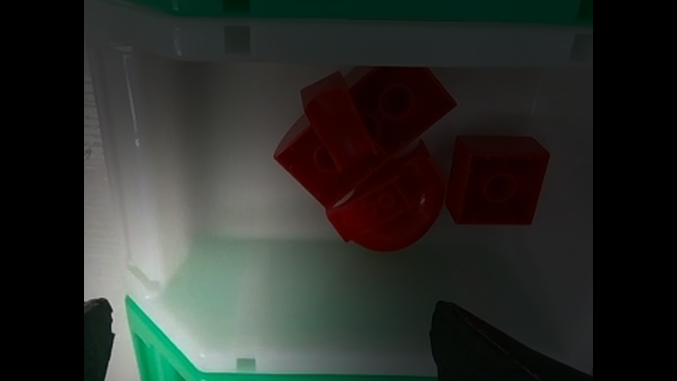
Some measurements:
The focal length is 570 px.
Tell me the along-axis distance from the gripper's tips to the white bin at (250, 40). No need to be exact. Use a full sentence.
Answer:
In the gripper's forward direction, the gap from the tips to the white bin at (250, 40) measures 0.05 meters.
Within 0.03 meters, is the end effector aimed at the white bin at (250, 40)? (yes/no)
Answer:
no
